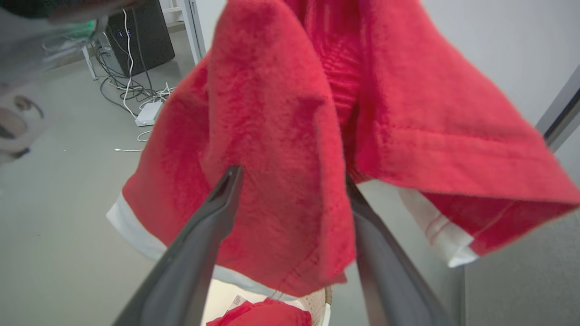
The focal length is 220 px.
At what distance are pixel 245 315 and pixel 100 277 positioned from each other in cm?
40.9

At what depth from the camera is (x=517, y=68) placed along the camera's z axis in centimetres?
43.2

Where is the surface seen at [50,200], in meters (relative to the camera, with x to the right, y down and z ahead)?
(-0.825, 0.133, 0.734)

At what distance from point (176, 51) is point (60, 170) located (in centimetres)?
176.5

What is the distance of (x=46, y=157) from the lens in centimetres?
92.5

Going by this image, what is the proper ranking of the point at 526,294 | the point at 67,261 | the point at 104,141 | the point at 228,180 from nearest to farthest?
the point at 228,180 → the point at 526,294 → the point at 67,261 → the point at 104,141

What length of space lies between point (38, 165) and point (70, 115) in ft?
1.52

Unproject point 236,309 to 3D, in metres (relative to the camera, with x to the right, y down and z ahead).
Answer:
(-0.103, 0.302, 0.448)

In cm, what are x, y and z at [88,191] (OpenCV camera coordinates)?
(-70.3, 10.3, 76.1)

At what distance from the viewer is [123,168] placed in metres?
0.85

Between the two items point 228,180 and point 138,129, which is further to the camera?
point 138,129

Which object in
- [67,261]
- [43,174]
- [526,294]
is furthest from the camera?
[43,174]

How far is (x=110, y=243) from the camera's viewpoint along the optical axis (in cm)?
60.9

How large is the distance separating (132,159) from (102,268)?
463 millimetres

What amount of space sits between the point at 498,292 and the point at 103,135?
4.650 feet

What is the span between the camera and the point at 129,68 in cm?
157.1

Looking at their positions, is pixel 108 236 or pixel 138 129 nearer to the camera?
pixel 108 236

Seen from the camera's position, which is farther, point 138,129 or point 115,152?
point 138,129

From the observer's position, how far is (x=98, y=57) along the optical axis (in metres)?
1.60

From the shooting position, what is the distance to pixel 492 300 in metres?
0.31

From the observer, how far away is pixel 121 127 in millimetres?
1076

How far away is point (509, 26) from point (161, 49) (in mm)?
2276

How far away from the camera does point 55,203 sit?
2.375ft
